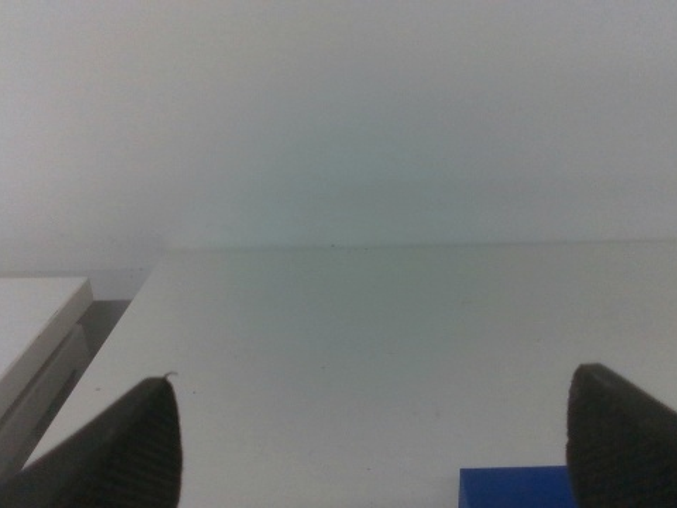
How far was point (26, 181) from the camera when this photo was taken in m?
0.635

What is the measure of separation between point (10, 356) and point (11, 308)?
0.080 metres

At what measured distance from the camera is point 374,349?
19.18 inches

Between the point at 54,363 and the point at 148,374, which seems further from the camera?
the point at 54,363

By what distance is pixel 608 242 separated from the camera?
641 mm

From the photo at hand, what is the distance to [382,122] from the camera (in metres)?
0.597

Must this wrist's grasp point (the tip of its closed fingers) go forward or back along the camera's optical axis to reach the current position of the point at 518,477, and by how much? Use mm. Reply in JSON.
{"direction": "forward", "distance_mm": 180}

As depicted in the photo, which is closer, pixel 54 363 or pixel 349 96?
pixel 54 363

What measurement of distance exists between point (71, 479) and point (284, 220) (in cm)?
56.5

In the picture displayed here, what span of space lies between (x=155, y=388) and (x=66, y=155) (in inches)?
22.59

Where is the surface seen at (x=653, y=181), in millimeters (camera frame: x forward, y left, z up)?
(613, -304, 70)

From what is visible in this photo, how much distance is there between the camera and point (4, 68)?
1.929ft

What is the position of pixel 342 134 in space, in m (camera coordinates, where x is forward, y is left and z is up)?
(0.603, -0.003, 0.113)

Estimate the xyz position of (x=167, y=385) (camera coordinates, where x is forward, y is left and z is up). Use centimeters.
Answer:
(11.3, 3.0, -2.3)

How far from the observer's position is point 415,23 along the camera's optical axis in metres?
0.560

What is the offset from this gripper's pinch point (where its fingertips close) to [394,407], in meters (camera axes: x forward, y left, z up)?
(0.307, -0.031, -0.071)

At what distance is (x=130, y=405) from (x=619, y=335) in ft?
1.517

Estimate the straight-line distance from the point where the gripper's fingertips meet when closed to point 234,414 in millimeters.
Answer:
326

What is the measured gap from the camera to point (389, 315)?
20.88 inches

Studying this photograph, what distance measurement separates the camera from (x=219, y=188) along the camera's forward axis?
63.1 centimetres

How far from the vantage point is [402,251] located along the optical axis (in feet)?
2.096

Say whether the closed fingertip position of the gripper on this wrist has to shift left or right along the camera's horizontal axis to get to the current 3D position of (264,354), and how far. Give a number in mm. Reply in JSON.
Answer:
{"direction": "left", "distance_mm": 63}

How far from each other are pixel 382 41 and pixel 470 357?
0.287 metres

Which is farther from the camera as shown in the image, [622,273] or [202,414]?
[622,273]

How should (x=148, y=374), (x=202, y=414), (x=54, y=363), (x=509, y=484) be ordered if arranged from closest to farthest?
(x=509, y=484), (x=202, y=414), (x=148, y=374), (x=54, y=363)

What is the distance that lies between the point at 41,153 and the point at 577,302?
1.684ft

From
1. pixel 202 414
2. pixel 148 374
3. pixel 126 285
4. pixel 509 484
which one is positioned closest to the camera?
pixel 509 484
